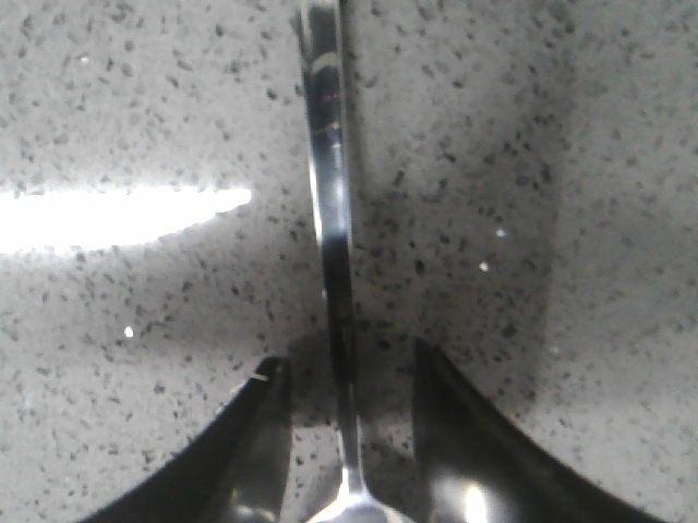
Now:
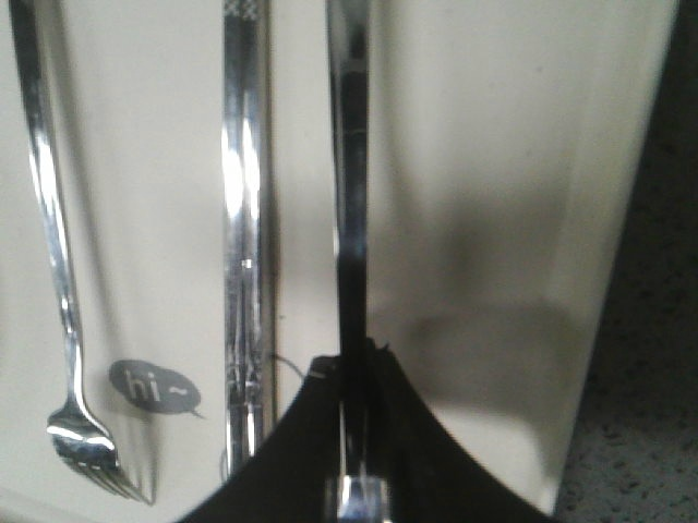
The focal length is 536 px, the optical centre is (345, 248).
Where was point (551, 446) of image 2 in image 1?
out of view
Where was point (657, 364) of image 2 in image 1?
out of view
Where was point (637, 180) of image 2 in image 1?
out of view
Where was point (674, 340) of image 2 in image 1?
out of view
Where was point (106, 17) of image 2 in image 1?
out of view
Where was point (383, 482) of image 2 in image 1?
on the gripper
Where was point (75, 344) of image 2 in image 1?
out of view
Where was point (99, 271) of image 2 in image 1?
out of view
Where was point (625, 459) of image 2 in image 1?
out of view
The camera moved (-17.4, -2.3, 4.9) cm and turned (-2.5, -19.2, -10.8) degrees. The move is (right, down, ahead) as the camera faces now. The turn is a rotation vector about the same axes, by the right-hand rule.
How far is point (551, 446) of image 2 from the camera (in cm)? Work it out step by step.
Same point in image 1: out of view, so can't triangulate
Depth ≈ 12.8 cm
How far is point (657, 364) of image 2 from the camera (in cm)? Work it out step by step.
Same point in image 1: out of view, so can't triangulate
Depth ≈ 11.6 cm
